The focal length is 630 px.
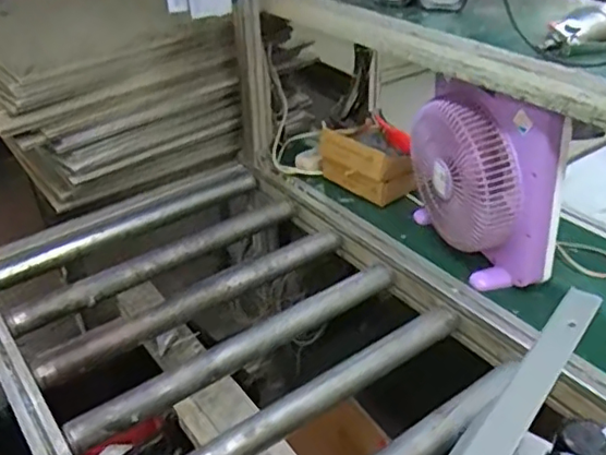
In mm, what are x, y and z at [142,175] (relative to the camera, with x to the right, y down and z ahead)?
(-360, -117, 1409)

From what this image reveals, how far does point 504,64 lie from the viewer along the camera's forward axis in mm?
838

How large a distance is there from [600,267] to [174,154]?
0.899 meters

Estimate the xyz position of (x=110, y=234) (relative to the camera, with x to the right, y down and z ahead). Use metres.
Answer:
(-0.396, 0.013, 1.291)

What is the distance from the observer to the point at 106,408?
886 mm

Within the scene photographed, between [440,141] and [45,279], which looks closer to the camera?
[440,141]

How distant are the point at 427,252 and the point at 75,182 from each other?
29.41 inches

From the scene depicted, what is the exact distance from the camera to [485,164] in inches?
36.86

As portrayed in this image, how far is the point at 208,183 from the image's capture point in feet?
4.819

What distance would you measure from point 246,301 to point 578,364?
885 mm

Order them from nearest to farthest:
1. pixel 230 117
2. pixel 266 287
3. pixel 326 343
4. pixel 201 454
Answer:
pixel 201 454 → pixel 230 117 → pixel 266 287 → pixel 326 343

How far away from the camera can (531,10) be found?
1005mm

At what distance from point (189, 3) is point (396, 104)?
1.137 m

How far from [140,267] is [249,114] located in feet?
1.327

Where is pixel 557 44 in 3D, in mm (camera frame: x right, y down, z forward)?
(313, -226, 785)

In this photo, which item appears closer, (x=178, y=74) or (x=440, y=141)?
(x=440, y=141)

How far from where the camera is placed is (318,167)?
1352mm

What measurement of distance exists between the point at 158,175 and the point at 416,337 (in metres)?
0.734

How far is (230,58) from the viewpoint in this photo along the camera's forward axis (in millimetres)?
1408

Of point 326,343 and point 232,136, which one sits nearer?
point 232,136

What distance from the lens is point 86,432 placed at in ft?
2.835

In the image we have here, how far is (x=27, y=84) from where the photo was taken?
115.6cm

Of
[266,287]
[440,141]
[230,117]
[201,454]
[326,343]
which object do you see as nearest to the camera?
[201,454]
